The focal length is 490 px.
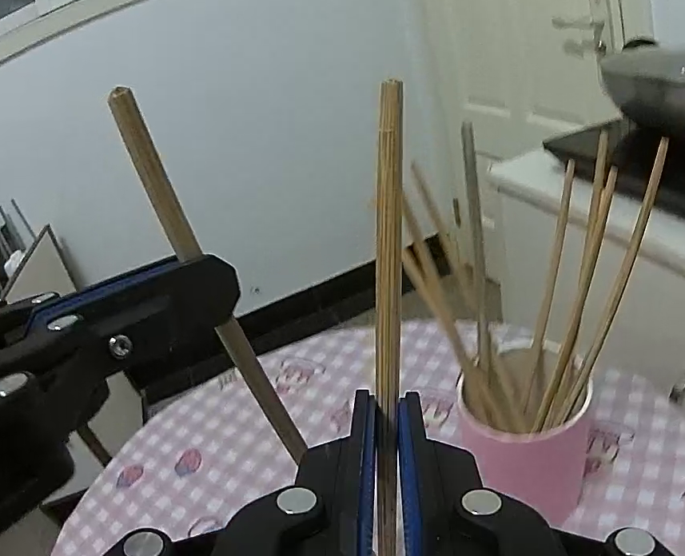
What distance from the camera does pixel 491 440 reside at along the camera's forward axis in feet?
0.66

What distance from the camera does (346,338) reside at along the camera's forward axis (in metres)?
0.44

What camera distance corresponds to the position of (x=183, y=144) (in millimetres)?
1259

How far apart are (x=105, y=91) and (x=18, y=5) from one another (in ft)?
1.24

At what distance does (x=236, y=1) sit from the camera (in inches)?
44.82

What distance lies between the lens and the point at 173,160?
1270mm

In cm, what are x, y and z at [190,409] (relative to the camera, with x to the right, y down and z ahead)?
(-13.6, 11.5, 41.5)

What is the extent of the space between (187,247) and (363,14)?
133.7cm

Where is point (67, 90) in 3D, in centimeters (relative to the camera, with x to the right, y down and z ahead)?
(-72.5, -48.5, 108.5)

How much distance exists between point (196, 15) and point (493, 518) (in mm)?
1341

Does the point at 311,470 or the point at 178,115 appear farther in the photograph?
the point at 178,115

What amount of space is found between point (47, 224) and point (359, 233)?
0.94m

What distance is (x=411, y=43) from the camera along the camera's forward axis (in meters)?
1.32

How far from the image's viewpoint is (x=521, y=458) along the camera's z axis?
20.1 centimetres

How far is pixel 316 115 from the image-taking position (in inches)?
52.94

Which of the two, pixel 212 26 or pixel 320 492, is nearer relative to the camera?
pixel 320 492

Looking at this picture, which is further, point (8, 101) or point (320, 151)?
point (320, 151)

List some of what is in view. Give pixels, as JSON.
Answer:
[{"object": "round pink-checked table", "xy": [665, 531]}]
